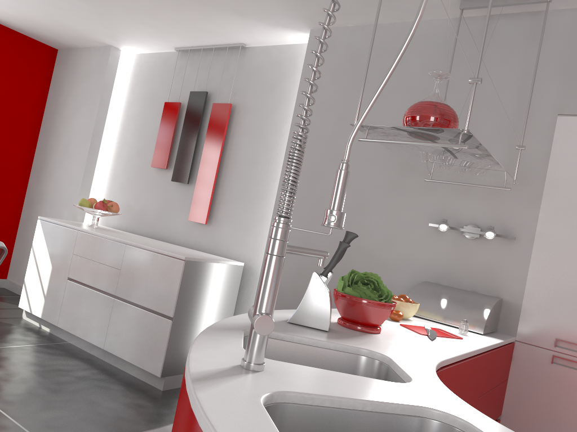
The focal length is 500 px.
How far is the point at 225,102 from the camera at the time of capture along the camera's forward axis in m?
4.16

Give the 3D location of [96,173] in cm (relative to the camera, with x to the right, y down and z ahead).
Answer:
(-193, -43, 502)

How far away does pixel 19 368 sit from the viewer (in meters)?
3.12

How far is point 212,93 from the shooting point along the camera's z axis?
168 inches

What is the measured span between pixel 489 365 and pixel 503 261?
2.31 feet

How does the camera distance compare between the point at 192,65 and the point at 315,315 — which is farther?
the point at 192,65

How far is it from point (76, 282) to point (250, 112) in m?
1.89

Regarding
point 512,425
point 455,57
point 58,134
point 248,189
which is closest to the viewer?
point 512,425

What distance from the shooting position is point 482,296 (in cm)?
253

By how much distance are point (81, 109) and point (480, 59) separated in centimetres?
426

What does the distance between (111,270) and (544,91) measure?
2.98 m

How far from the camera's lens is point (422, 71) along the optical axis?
3.00 metres

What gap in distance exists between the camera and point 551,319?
2438 mm

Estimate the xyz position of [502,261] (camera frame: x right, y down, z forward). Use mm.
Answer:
(1112, 239, 2598)

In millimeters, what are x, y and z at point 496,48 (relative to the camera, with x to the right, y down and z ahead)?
(1155, -930, 2771)

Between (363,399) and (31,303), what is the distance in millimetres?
3899

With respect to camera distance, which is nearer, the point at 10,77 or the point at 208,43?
the point at 208,43

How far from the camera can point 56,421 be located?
2.52 m

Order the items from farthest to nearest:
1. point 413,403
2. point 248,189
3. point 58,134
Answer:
point 58,134 → point 248,189 → point 413,403

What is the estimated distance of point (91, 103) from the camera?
4.88m

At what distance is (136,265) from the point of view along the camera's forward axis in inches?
136

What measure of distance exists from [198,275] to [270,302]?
7.93ft
